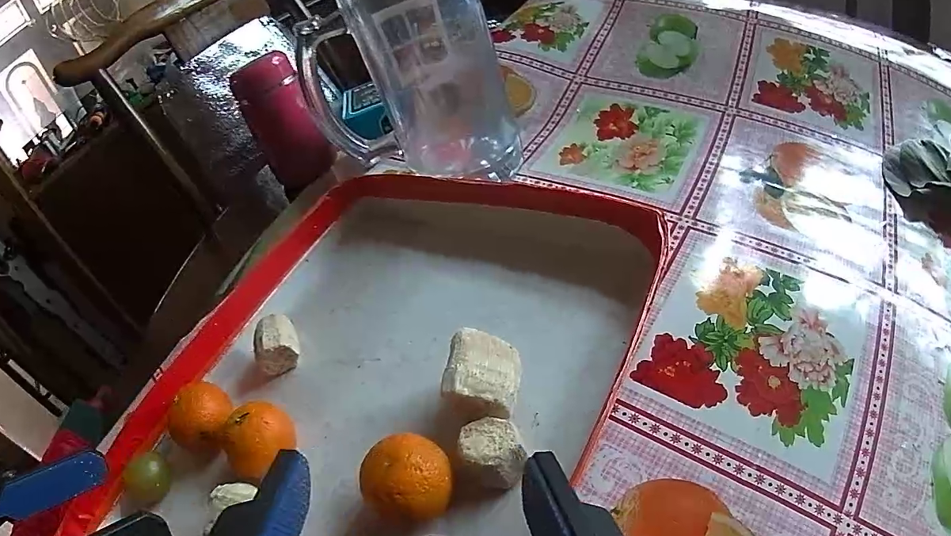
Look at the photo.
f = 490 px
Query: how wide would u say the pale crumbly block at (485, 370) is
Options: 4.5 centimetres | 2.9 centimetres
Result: 2.9 centimetres
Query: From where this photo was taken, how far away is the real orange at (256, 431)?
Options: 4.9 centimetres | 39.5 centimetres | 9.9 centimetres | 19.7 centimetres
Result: 19.7 centimetres
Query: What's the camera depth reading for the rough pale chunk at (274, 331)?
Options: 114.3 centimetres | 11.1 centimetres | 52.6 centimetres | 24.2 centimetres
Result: 24.2 centimetres
